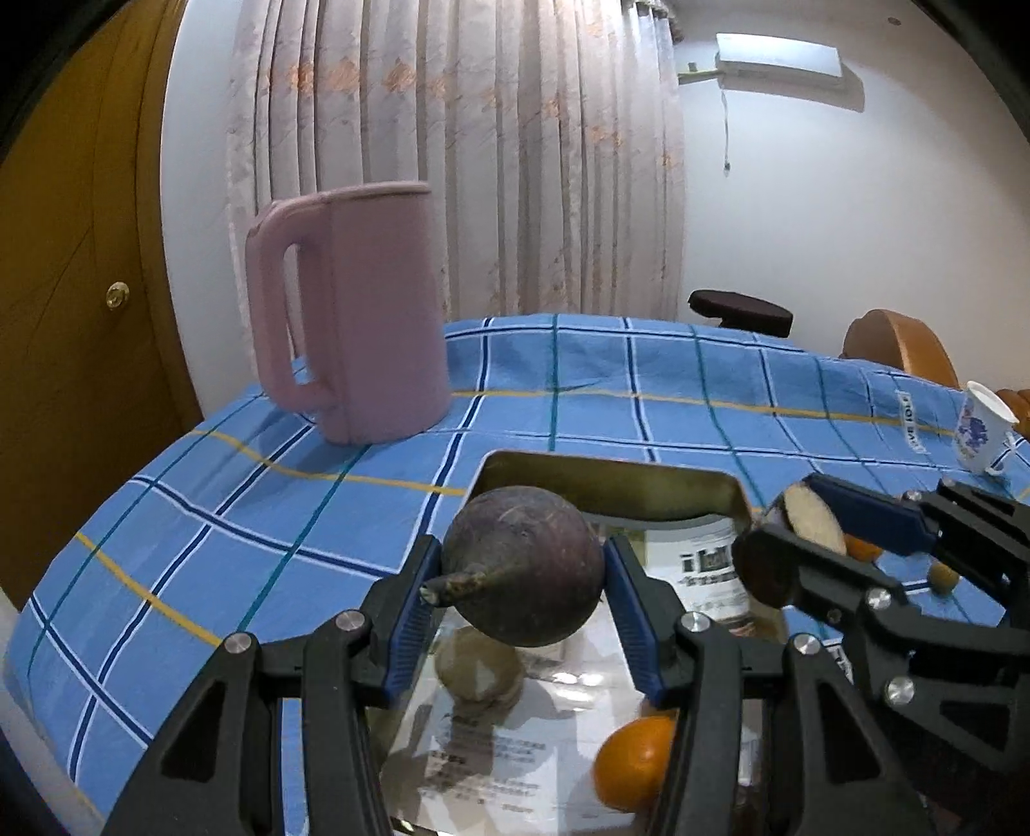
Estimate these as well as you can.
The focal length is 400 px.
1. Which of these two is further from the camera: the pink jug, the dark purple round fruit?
pink jug
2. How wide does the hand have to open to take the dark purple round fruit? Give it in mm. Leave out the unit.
46
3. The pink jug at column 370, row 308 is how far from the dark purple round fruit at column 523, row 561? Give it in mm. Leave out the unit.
250
